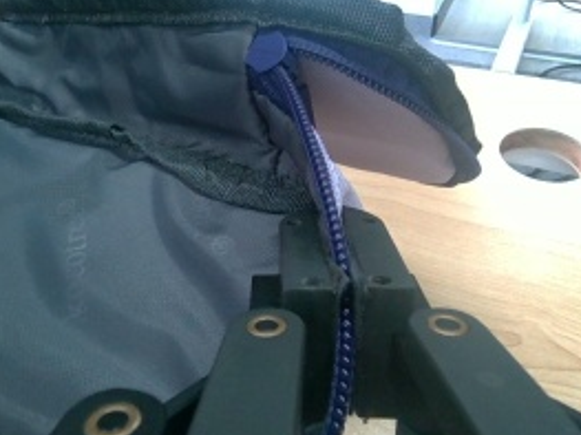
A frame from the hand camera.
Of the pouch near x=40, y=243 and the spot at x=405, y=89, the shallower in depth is the spot at x=405, y=89.
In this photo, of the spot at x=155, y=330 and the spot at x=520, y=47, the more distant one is the spot at x=520, y=47.
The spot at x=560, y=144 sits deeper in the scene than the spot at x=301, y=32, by 16.8 cm.
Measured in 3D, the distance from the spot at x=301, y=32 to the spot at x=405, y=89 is 3.1 cm.
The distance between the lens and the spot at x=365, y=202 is 26.6 cm.
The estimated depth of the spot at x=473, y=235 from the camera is 24.3 cm.
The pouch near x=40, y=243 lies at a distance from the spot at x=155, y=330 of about 5.6 cm.
